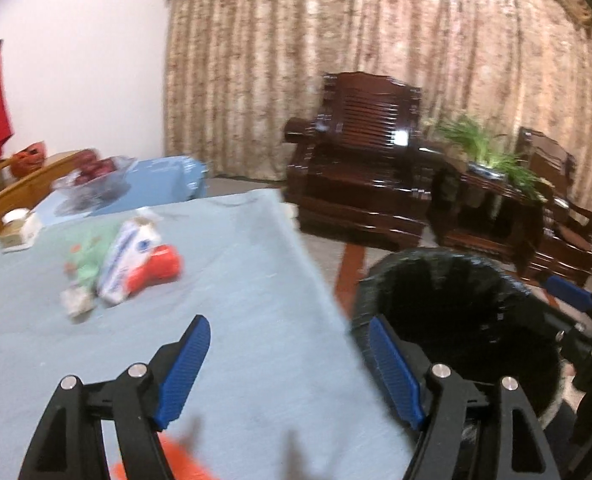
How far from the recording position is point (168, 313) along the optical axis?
0.278m

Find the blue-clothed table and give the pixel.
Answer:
(246, 315)

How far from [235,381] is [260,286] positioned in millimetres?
139

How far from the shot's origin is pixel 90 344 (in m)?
0.215

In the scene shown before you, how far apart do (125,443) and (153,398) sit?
21 mm

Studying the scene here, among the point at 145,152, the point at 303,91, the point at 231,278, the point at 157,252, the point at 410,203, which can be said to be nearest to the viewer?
the point at 157,252

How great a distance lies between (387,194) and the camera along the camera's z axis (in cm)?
124.1

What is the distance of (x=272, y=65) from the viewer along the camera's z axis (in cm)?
178.9

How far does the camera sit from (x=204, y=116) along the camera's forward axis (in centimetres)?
207.9

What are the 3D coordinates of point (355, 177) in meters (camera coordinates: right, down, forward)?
(0.309, -0.329, 1.316)

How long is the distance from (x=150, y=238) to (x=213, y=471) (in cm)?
26.9

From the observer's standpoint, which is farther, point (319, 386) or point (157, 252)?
point (157, 252)

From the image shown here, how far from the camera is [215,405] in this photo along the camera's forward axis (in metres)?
0.189

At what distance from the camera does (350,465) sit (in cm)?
14.6

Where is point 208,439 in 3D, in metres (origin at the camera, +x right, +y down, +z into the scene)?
(-0.072, 0.163, 0.160)

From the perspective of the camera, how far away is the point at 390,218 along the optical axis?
1.277 metres

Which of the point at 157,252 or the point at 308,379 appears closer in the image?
the point at 308,379

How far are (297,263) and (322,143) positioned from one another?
1.545 m
